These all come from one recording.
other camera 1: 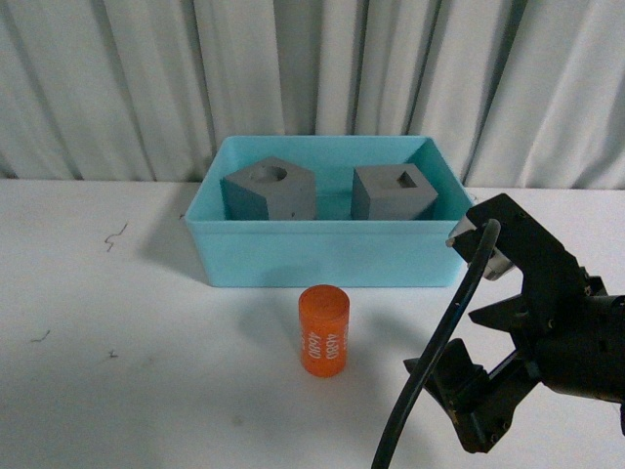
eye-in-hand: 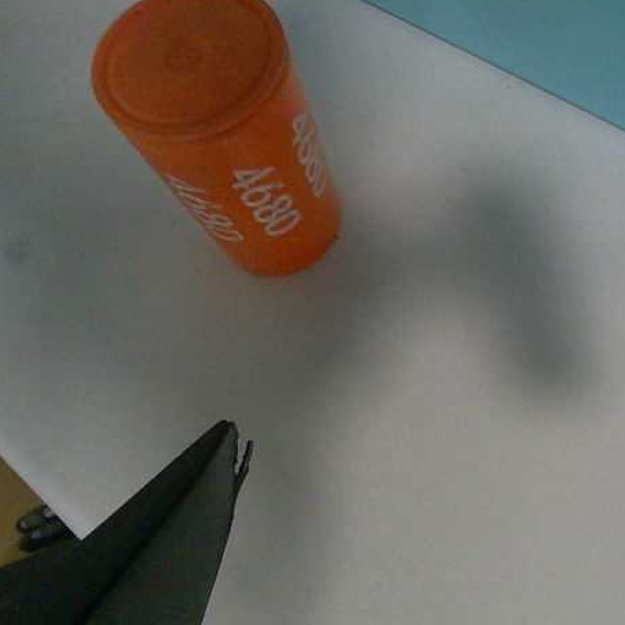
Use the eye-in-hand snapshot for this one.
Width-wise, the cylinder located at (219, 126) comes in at 1.7 inches.
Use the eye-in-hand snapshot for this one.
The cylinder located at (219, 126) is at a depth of 4.7 inches.
